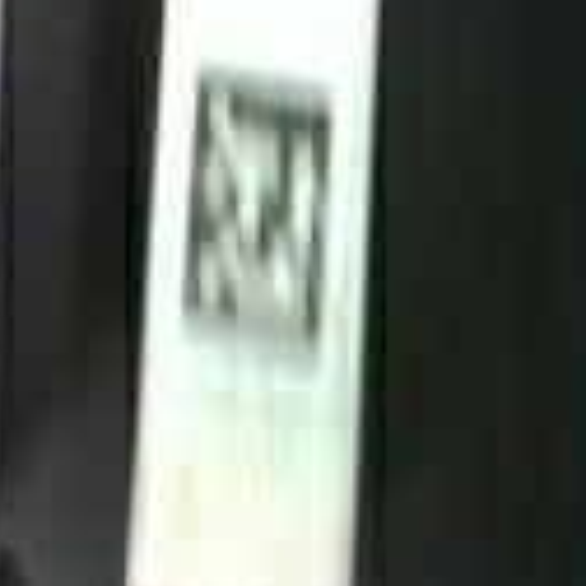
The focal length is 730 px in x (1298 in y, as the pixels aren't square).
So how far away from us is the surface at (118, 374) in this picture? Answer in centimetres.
About 13 cm
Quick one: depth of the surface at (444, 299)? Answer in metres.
About 0.13 m
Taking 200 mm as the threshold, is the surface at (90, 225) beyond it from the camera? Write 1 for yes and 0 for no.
0
